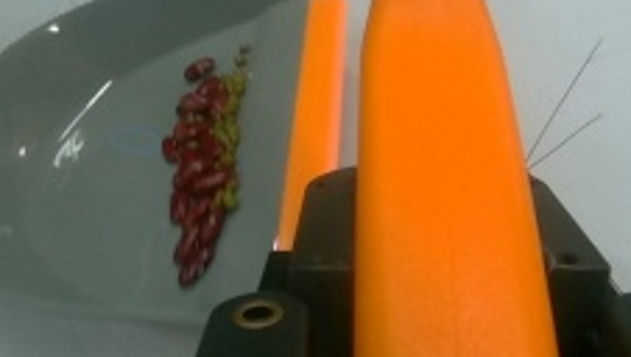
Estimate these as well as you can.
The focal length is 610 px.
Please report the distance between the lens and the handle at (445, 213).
3.0 inches
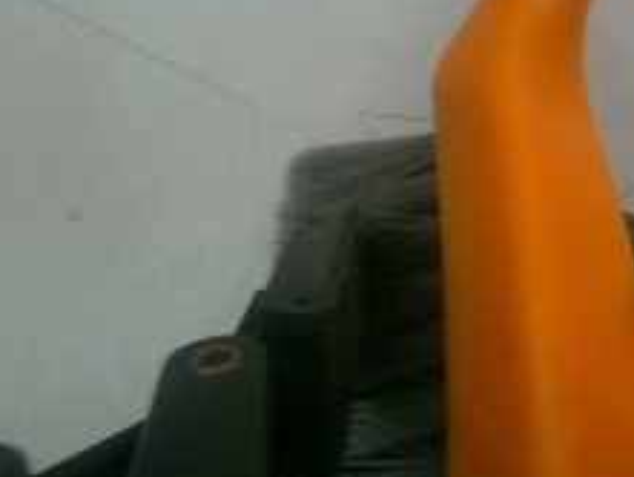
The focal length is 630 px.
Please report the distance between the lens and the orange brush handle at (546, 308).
2.7 inches
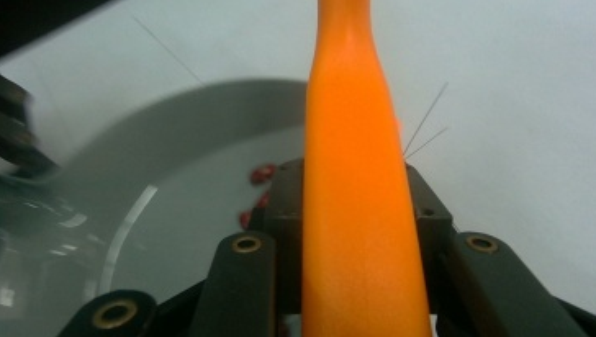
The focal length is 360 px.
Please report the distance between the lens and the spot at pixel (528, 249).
5.3 inches
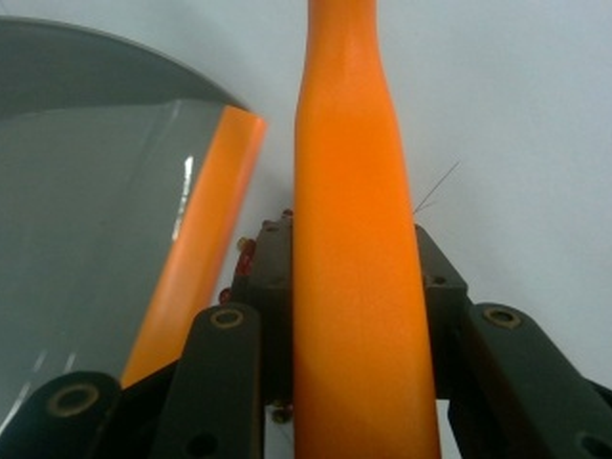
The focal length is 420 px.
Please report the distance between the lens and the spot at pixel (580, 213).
6.0 inches
